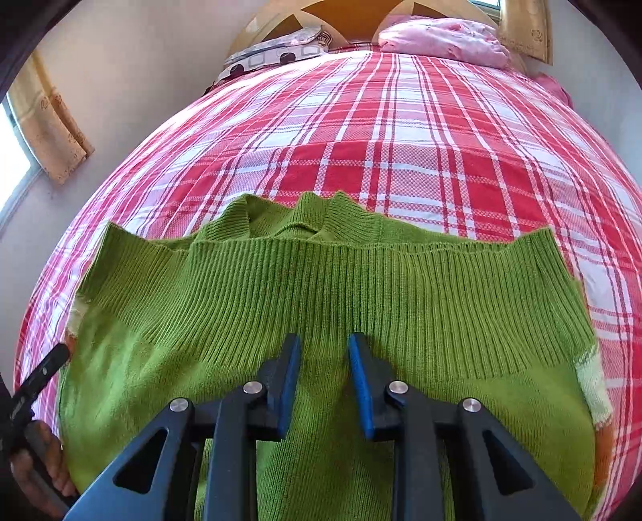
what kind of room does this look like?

It looks like a bedroom with curtained windows.

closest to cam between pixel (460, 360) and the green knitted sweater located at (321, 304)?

Pixel (460, 360).

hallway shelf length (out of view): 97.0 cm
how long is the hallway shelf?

97.0 cm

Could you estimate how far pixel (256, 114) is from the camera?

~37.0 cm.

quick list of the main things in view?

bed, sweater, pillows, curtains, gripper jaws, part of a hand

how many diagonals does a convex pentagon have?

A convex pentagon has five diagonals.

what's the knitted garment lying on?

The green sweater is lying on the plaid-covered bed.

